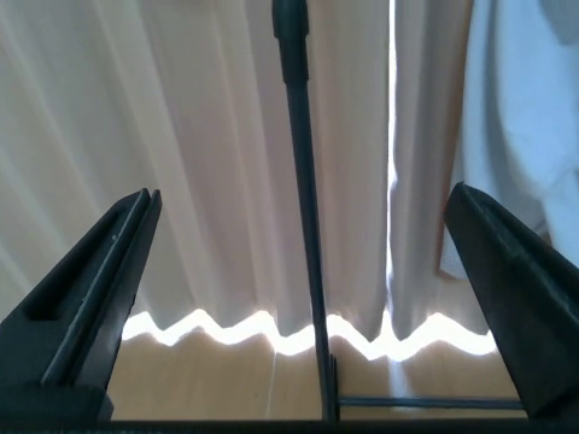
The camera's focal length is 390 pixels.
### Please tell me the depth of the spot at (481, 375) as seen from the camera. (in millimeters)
That's 886 mm.

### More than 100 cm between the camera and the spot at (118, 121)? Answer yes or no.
No.

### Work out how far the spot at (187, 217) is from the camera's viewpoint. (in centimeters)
Close to 83.3 cm.

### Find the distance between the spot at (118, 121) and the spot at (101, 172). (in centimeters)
About 11.9 cm, straight-line.

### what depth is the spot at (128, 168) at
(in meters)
Depth: 0.776 m.

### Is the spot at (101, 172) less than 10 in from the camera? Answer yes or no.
No.

